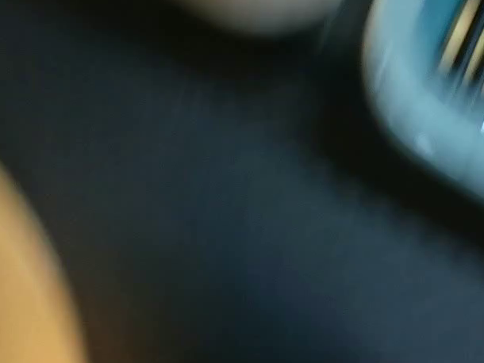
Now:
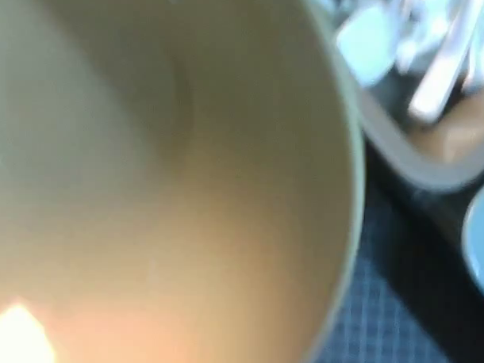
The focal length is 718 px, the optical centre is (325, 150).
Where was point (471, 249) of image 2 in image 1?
[396, 70]
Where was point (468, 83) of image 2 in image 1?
out of view
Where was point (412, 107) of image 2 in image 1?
out of view
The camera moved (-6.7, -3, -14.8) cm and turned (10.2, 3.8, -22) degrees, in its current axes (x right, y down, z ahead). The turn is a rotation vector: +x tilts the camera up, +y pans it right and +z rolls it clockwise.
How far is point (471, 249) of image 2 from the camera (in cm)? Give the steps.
Match in image 1: (396, 70)
Lens distortion: small
With the camera's turn undone = (396, 70) rotated by (-10.2, -3.8, 22) degrees = (350, 218)
Disparity in x = 350 − 471 = -121 px
Pixels from centre = 350 − 325 = 25 px
Depth = (focal length × move right − pixels from centre × move ahead) / disparity = (718 × (-6.7) − 25 × (-14.8)) / (-121) = (-4810.6 − (-370)) / (-121) = -4440.6 / (-121) = 36.7 cm
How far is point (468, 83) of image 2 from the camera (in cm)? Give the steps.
Match in image 1: out of view, so can't triangulate
Estimated depth ≈ 43.8 cm
